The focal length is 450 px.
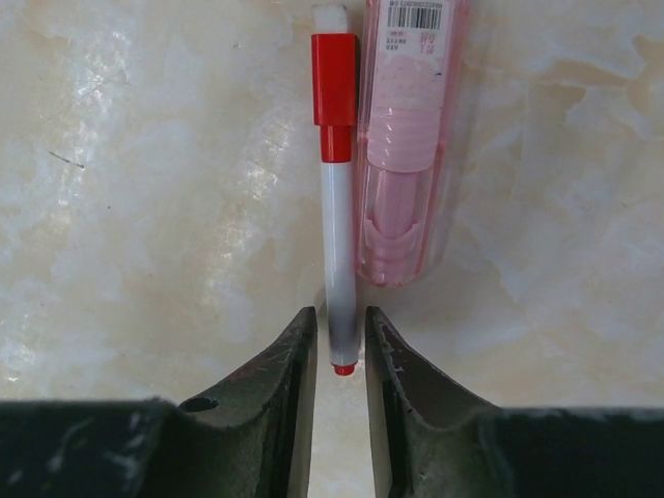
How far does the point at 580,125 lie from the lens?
125 millimetres

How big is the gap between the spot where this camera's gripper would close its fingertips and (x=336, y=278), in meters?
0.015

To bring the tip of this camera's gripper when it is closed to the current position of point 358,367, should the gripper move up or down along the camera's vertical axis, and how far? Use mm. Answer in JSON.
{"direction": "down", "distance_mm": 21}

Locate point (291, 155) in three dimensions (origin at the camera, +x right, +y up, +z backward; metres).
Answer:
(-0.012, 0.029, -0.140)

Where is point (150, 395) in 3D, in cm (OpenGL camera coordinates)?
(-7.0, -5.7, -17.6)

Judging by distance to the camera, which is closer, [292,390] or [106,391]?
[292,390]

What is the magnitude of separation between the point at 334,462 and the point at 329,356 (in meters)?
0.050

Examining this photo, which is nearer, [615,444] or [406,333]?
[615,444]

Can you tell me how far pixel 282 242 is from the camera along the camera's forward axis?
0.489 feet

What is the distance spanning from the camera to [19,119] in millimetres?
150

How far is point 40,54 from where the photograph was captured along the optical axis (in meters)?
0.142

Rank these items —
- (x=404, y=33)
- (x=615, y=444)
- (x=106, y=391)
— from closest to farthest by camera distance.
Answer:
(x=615, y=444) < (x=404, y=33) < (x=106, y=391)

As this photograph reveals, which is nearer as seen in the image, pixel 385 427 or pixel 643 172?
pixel 385 427

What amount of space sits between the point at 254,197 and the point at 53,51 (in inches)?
2.97

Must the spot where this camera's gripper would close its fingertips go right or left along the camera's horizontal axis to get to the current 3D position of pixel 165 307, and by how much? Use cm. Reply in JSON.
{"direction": "left", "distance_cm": 6.3}

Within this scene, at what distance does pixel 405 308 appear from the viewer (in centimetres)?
14.9

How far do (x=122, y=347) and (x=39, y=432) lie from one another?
0.150 meters

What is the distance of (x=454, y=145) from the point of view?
131 mm

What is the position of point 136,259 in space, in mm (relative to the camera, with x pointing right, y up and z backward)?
(-68, -4, -159)

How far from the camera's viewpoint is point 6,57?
0.474ft

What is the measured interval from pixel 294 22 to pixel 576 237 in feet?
0.347

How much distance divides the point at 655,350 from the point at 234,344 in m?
0.143

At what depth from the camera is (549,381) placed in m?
0.150

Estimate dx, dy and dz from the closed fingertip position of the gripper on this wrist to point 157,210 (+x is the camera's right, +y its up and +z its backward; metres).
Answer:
(-0.062, 0.034, -0.003)

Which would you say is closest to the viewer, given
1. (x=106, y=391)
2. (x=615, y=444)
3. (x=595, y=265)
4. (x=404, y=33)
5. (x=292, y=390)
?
(x=615, y=444)

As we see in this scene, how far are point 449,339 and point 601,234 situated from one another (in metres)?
0.058

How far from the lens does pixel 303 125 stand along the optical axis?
13.7 cm
